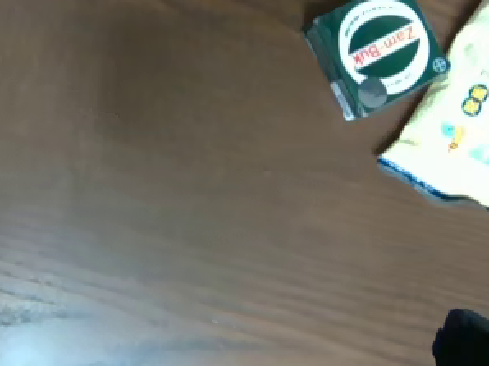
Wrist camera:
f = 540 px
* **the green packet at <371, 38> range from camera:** 306 millimetres
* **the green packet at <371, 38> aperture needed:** 66 millimetres
